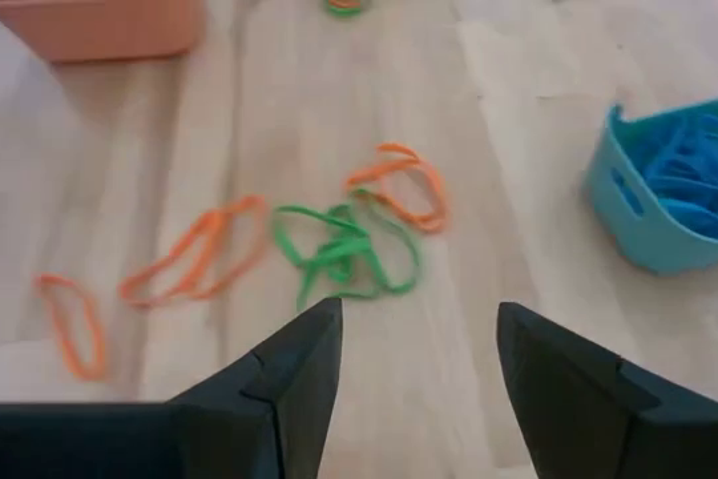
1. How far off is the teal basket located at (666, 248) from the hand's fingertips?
~19.0cm
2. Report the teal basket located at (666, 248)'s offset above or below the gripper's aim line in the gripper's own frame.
2.9cm down
